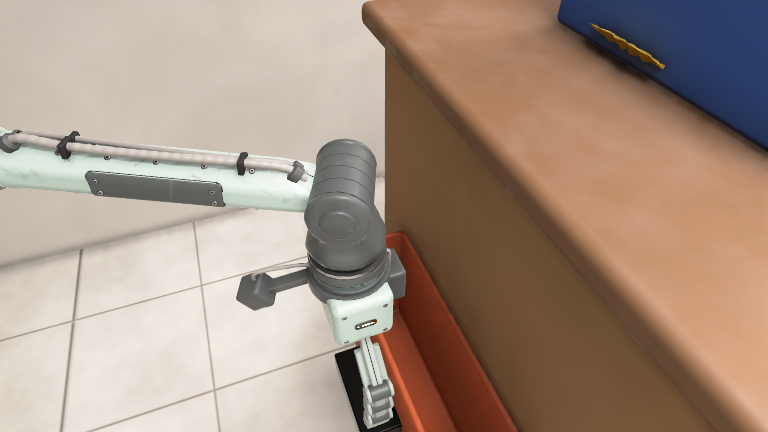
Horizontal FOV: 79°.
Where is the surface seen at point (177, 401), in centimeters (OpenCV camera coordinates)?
(-43.9, 39.5, 99.8)

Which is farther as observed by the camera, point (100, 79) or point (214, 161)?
point (100, 79)

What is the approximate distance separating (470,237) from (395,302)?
1.160ft

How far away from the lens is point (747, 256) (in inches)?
10.88

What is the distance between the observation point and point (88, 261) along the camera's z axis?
127.6 cm

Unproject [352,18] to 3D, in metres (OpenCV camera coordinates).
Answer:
(-0.077, -0.484, 1.151)

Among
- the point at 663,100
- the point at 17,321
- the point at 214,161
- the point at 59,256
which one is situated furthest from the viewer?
the point at 59,256

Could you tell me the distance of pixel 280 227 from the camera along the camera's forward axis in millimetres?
1369

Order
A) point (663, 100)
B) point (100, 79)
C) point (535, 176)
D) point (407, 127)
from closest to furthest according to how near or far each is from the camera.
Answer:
point (535, 176), point (663, 100), point (407, 127), point (100, 79)

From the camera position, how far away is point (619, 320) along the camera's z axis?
27.3cm

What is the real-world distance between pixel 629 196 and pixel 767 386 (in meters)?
0.134

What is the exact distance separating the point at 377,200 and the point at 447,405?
0.840 m

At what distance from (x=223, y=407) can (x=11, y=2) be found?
2.939 ft

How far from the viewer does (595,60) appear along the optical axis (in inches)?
17.94

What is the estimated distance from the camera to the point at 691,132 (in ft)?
1.207

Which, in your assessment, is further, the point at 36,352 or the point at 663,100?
the point at 36,352

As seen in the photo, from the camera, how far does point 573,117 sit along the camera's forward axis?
0.383 metres

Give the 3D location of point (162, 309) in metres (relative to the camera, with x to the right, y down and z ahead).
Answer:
(-0.550, 0.232, 1.165)

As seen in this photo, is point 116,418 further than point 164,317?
No

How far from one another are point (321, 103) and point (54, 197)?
28.13 inches

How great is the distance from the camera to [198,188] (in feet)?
1.015

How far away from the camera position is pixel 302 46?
115.3 centimetres

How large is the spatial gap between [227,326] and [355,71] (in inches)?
28.61
